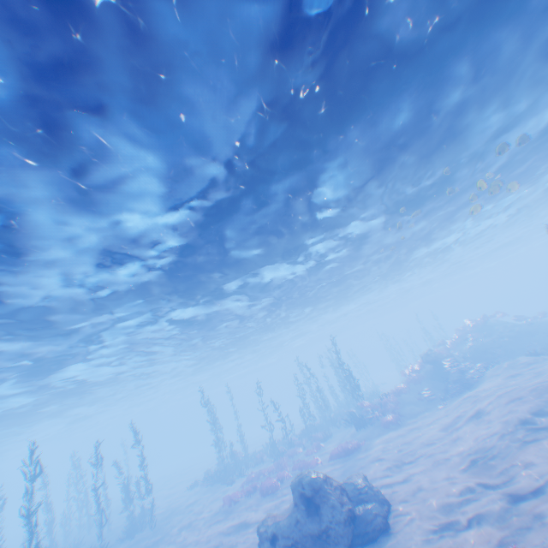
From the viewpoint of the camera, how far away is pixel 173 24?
18.2 ft

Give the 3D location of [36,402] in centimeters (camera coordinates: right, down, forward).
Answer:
(-2238, 1206, 2581)

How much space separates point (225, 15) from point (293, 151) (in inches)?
178

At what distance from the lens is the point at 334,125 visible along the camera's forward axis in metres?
9.44

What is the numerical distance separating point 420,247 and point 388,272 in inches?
218

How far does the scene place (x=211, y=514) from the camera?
1831 centimetres

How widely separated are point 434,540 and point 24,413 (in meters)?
36.9

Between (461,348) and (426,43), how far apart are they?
93.7ft

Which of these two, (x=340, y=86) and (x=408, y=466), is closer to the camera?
(x=340, y=86)

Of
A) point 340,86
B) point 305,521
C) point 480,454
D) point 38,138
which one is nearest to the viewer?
point 38,138

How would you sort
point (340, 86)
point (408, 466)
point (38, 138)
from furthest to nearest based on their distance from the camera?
point (408, 466)
point (340, 86)
point (38, 138)

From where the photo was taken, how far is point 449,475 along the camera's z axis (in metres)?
11.0

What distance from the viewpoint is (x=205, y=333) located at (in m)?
26.5

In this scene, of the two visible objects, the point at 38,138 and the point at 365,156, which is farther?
the point at 365,156

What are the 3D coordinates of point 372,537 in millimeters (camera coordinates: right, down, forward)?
(3389, 9024, 9391)

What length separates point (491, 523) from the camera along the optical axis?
7.75 metres

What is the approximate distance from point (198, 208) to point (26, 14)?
6.32 meters

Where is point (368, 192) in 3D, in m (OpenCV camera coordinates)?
(4.93, -4.26, 14.27)

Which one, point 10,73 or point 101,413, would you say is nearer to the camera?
point 10,73

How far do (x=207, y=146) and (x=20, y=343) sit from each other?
15.4 m

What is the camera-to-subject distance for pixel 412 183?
15.2 meters

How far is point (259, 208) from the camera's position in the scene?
12.0 m

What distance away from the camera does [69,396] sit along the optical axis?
2839 centimetres
